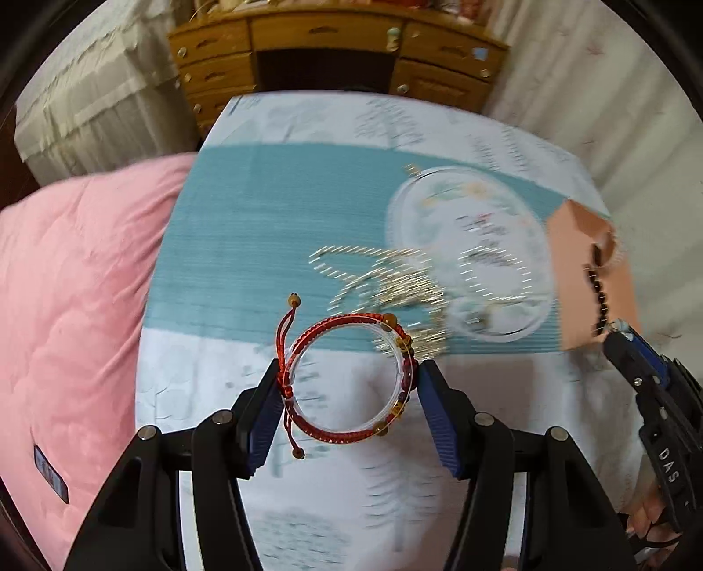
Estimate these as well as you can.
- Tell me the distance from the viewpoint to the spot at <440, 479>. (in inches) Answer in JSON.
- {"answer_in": 7.0}
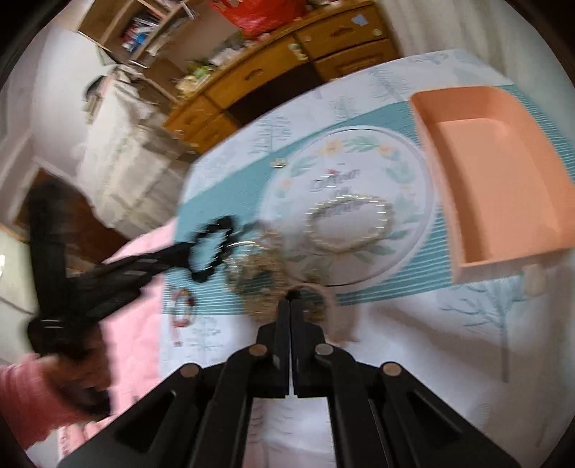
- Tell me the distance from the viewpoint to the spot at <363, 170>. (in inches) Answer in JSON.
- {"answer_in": 8.2}
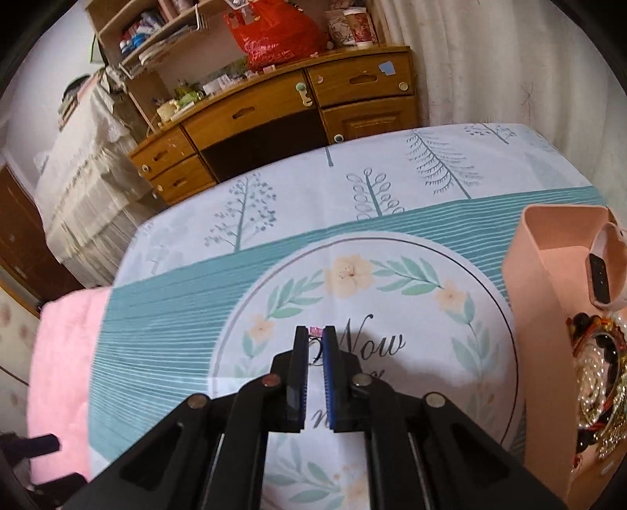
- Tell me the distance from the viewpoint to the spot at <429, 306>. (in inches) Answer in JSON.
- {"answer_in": 5.2}
